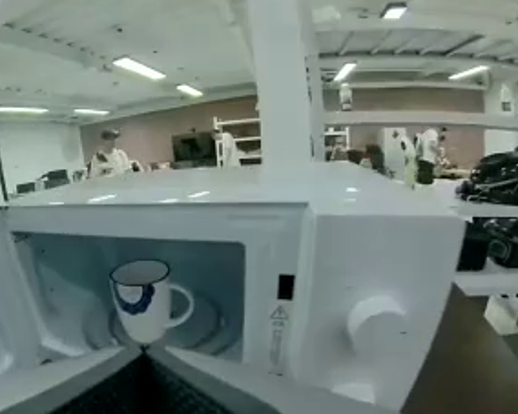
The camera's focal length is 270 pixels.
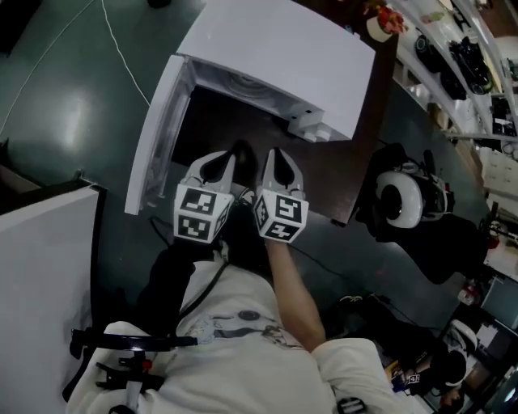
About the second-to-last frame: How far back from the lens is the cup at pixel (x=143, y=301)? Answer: Depth: 10.9 inches.
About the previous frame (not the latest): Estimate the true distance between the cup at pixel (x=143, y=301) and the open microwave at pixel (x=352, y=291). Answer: About 8.5 inches apart.
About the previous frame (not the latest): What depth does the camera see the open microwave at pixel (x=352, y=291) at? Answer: Close to 7.1 inches.
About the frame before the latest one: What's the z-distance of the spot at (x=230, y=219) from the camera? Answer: 8.2 inches.
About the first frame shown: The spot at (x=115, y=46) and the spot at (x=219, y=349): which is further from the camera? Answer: Probably the spot at (x=115, y=46).
